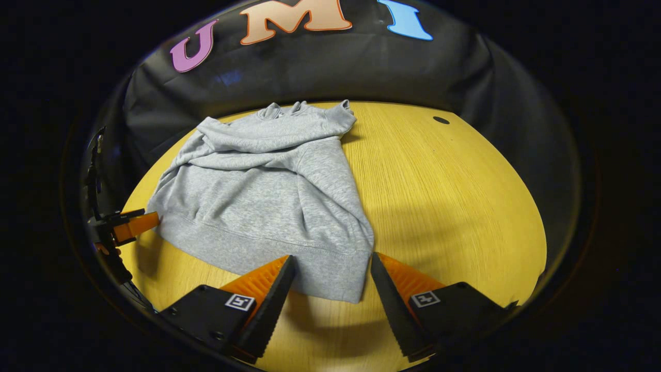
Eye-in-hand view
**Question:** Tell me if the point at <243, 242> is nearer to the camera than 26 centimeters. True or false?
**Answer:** True.

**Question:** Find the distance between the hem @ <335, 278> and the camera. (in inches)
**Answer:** About 5.1 inches from the camera.

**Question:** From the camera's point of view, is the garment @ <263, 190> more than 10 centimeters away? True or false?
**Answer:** True.

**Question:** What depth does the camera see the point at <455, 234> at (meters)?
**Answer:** Around 0.153 meters.

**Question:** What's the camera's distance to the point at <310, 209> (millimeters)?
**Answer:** Estimated at 184 millimeters.

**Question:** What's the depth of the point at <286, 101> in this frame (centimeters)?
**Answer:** Depth: 49.6 centimeters.

